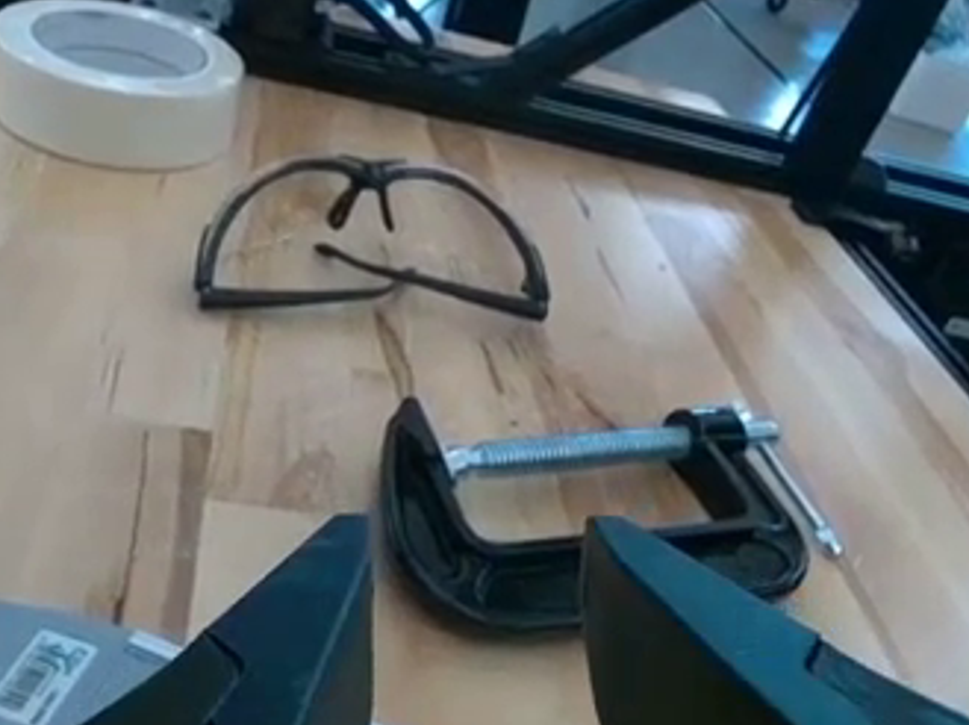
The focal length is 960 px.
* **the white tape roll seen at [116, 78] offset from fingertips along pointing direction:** 34 cm
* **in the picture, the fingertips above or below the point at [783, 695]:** above
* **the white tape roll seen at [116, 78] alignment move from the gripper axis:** 14 cm left, 4 cm up
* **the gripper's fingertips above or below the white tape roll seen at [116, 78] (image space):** below
